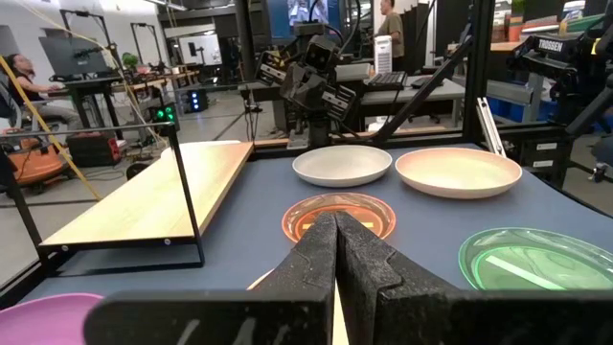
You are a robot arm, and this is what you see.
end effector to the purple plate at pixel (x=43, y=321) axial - 13.9 cm
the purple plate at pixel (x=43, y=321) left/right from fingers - left 27.4 cm
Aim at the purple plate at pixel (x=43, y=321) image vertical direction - down
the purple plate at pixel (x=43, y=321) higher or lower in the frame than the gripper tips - lower
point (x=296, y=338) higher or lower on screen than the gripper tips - lower
